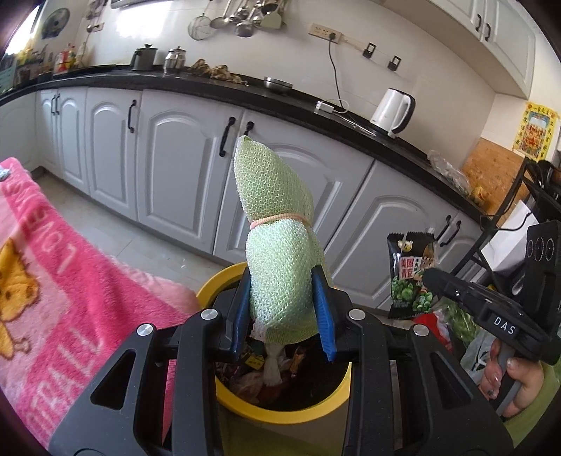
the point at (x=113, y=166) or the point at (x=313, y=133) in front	The point at (x=313, y=133).
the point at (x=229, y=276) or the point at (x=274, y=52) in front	The point at (x=229, y=276).
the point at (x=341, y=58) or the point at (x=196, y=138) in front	The point at (x=196, y=138).
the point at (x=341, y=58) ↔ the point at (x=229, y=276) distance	109.3 cm.
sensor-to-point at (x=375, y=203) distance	62.4 cm.
